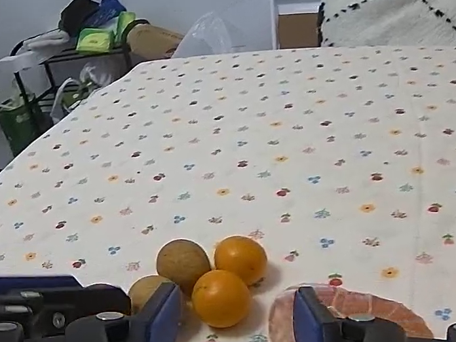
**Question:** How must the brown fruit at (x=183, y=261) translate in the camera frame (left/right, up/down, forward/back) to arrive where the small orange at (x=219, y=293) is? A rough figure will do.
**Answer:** Right by 18 millimeters; down by 11 millimeters; back by 20 millimeters.

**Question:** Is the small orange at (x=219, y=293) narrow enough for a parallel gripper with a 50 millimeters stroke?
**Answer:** Yes.

